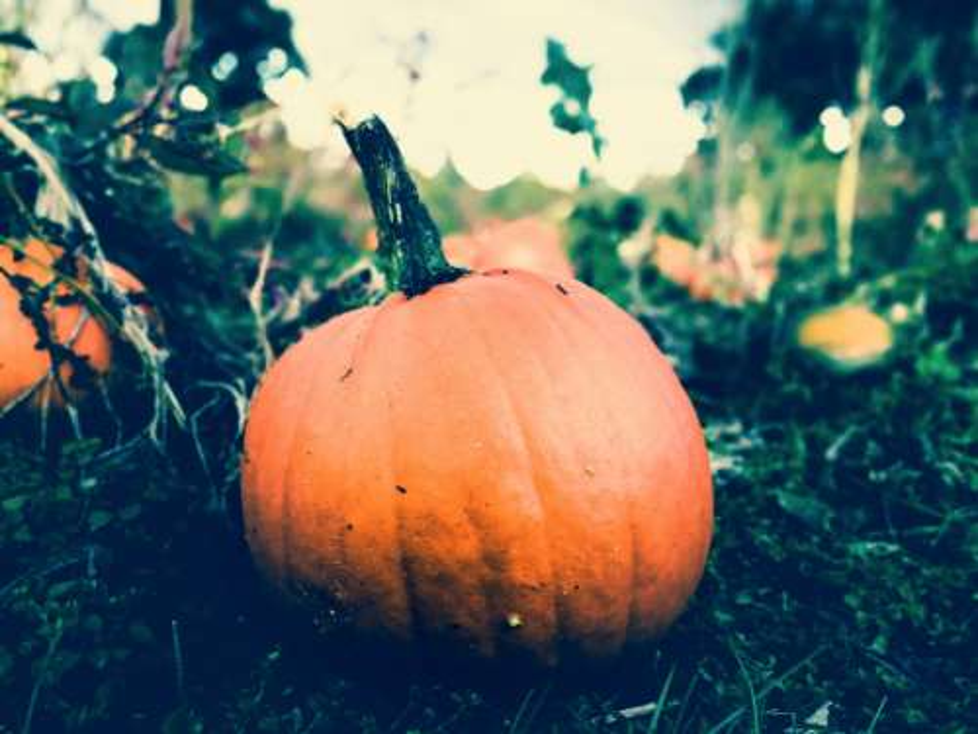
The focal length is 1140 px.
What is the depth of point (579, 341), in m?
0.603
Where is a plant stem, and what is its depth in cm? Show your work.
Location: (398, 212)
Edge pixels: (362, 122), (429, 288)
Span in pixels = sqrt((429 - 362)^2 + (288 - 122)^2) = 179 px
Physical span: about 10.2 cm
Distance from the camera = focal length * physical span / span in pixels = 1140 * 10.2 / 179 = 65.0 cm
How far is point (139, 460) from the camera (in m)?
0.700
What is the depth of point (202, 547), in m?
0.668
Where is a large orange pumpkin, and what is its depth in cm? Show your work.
Location: (478, 458)
Edge pixels: (298, 345), (689, 596)
Span in pixels = sqrt((689 - 298)^2 + (596 - 345)^2) = 465 px
Physical span: about 23.7 cm
Distance from the camera = focal length * physical span / span in pixels = 1140 * 23.7 / 465 = 58.1 cm
